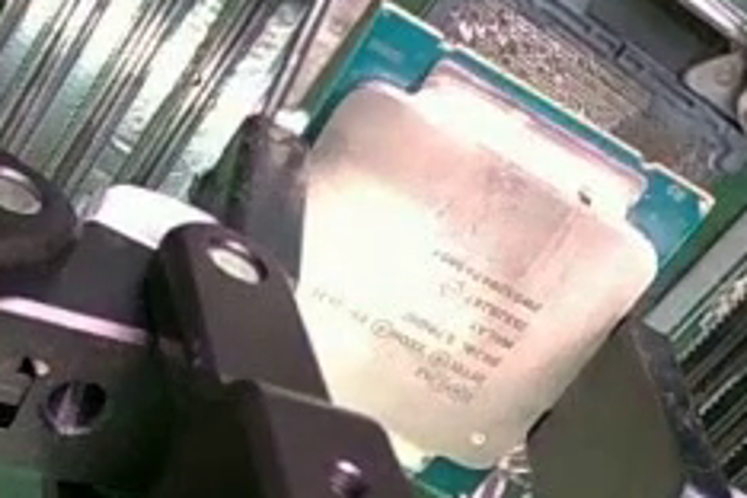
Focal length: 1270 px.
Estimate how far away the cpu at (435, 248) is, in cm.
15.6
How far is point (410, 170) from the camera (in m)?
0.14
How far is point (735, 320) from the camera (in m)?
0.21
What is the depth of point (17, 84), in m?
0.19
